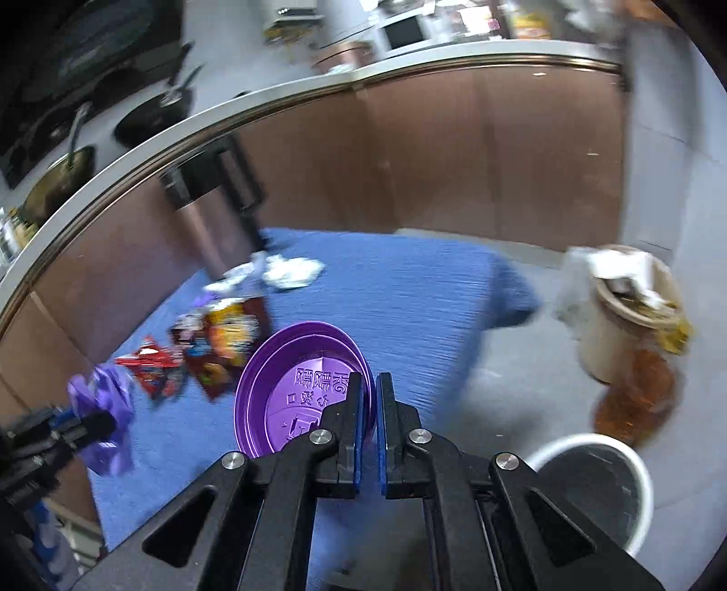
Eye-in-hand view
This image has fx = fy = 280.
Along the viewing direction, how far away is the spot at pixel 313,97?
68.4 centimeters
Estimate how far from the lens the spot at pixel 309,231 is.
50.2 centimeters
What's the straight distance from the spot at pixel 540,349 over to the spot at pixel 309,231?
67.1 centimeters
For this image, determine the depth of the spot at pixel 173,295.
51.4 centimeters
Is it the spot at pixel 574,269 or the spot at pixel 334,542 that's farther from the camera?
the spot at pixel 574,269
